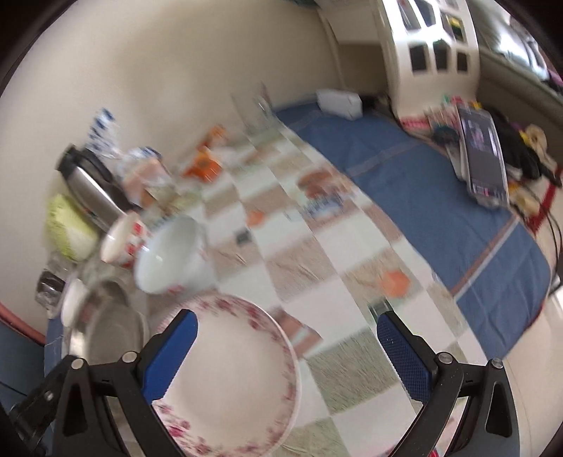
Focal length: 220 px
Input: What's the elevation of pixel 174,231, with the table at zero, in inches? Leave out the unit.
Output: 1.6
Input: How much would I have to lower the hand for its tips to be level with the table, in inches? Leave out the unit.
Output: 3.1
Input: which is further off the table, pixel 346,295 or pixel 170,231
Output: pixel 170,231
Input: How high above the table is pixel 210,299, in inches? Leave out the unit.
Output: 1.0
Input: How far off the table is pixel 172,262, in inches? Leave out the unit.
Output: 0.9
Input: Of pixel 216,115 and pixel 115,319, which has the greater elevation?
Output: pixel 216,115
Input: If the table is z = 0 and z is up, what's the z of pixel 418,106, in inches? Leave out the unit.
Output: 1.0
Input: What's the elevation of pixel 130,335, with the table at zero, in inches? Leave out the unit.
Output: 1.1
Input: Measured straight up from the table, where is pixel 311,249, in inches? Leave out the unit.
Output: 0.0
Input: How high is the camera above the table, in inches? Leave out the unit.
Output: 8.0
